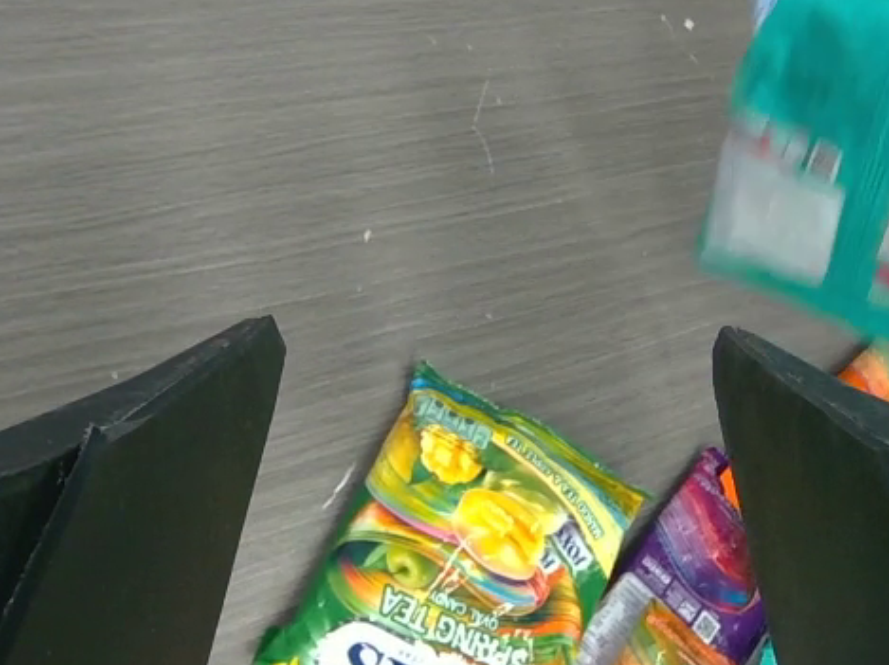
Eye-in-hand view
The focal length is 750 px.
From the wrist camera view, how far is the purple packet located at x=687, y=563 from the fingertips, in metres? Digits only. 0.289
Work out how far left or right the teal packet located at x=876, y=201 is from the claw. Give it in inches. 5.4 right
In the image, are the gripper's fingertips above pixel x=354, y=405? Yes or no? Yes
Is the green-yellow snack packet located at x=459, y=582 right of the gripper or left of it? left
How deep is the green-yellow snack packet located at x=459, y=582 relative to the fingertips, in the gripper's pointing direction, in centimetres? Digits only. 1.4
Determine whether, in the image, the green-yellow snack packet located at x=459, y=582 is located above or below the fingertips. Below
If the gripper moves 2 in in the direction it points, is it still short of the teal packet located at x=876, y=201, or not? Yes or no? Yes
